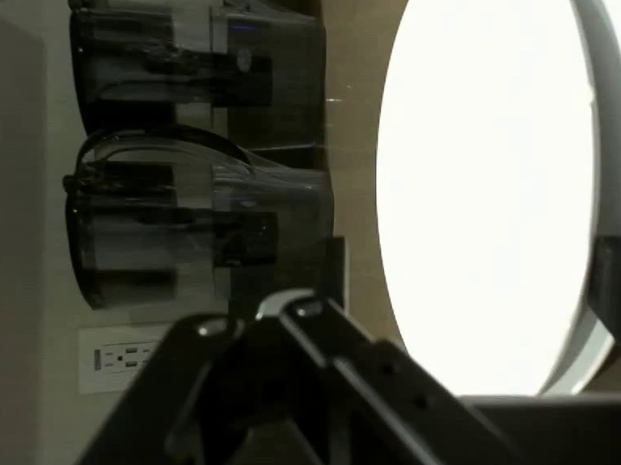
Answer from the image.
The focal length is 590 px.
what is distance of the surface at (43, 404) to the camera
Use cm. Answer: I'd estimate 74.6 cm.
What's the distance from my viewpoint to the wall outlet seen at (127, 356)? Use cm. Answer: Estimated at 76.6 cm.
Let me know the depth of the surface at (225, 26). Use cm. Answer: I'd estimate 65.2 cm.
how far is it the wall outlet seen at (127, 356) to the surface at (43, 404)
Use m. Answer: About 0.105 m.
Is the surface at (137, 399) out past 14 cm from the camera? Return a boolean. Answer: False
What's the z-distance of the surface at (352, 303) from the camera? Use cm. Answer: Somewhere near 56.4 cm.
